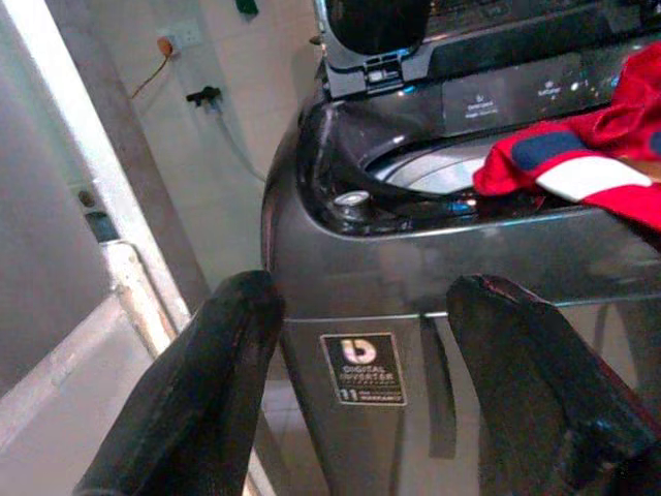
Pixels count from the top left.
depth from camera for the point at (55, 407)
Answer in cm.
Estimated at 16.9 centimetres.
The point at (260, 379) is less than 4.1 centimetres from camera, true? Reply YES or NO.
NO
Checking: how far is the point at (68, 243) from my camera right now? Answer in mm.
I'd say 192 millimetres.
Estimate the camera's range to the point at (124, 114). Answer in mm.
Roughly 212 millimetres.
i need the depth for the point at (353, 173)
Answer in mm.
Roughly 400 millimetres.
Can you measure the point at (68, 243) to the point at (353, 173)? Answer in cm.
I get 26.0 centimetres.
